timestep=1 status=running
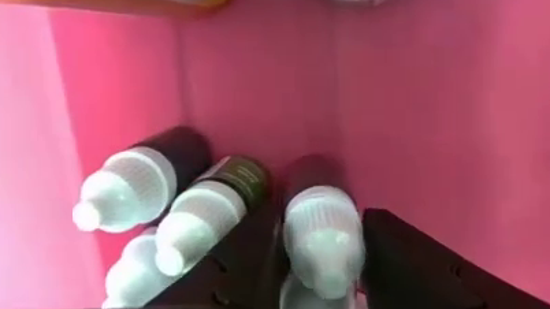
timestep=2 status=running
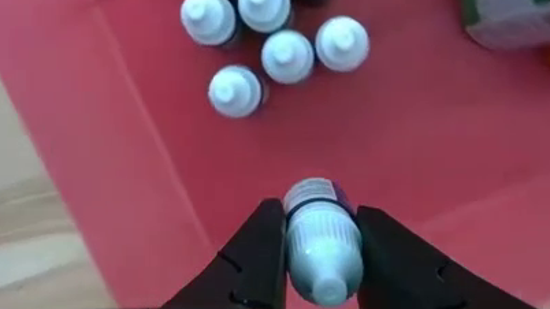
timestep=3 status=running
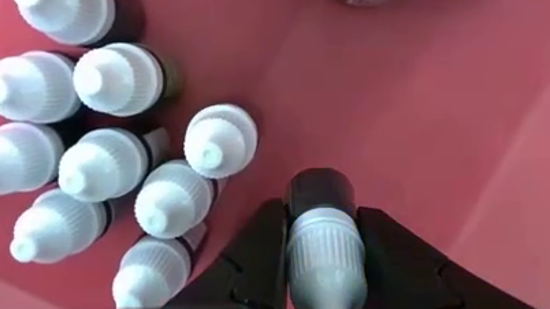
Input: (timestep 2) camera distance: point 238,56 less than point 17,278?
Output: yes
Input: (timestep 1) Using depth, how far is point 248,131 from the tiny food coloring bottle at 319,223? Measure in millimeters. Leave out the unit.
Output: 61
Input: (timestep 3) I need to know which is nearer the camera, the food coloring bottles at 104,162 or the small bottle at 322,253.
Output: small bottle
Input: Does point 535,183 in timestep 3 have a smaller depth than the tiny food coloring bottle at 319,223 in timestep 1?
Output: no
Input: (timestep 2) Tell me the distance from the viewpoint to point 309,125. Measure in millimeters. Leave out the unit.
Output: 192
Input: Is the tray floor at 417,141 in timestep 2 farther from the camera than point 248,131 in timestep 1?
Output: yes
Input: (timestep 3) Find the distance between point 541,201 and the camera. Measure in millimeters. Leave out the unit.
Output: 157
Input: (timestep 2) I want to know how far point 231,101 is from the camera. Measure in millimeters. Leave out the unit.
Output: 156
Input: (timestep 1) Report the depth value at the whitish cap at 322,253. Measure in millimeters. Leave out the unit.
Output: 85
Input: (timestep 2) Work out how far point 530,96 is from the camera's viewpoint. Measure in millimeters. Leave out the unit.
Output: 190
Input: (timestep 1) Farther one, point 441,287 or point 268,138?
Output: point 268,138
